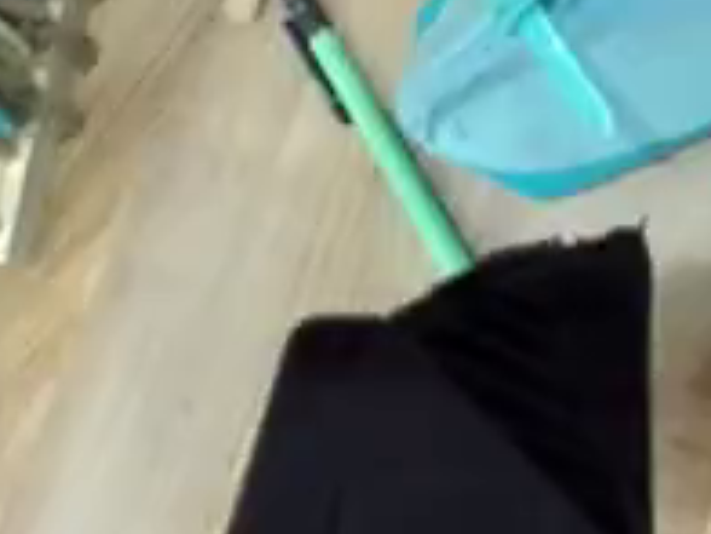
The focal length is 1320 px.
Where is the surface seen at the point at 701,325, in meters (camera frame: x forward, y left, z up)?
(0.408, -0.108, -0.019)

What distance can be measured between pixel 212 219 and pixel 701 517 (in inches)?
7.77

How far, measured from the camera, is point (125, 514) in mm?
484

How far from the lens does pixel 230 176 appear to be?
480 millimetres

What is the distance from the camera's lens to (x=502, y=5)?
333 mm

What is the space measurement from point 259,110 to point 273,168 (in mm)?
22

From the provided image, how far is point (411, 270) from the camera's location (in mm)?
449

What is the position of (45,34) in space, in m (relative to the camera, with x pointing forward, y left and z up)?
(0.494, 0.105, 0.082)

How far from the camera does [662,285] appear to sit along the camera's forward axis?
414 millimetres

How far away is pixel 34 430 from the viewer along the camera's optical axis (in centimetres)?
50.2

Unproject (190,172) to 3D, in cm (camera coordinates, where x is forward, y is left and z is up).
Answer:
(48.7, 5.5, 3.4)

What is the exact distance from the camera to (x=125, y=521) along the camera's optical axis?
0.484 metres

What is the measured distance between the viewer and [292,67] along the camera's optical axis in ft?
1.556

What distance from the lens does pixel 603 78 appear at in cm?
35.0

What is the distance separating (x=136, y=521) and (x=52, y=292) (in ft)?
0.283
